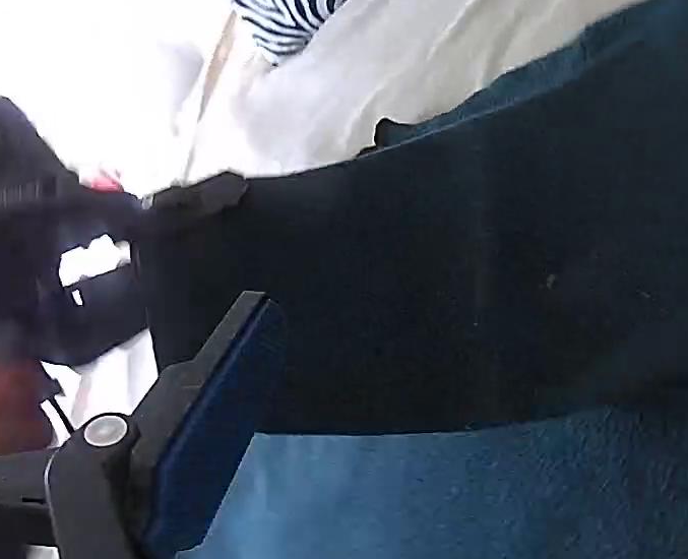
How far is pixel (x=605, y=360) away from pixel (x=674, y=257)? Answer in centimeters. Around 3.6 centimeters.
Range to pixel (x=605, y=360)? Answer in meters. Around 0.172 meters.
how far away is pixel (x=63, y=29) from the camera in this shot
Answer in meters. Around 2.141 meters.
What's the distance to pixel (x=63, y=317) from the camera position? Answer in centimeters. Around 29.6 centimeters.
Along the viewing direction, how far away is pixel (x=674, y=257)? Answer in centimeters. Around 15.9 centimeters.
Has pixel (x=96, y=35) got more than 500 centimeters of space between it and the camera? No.
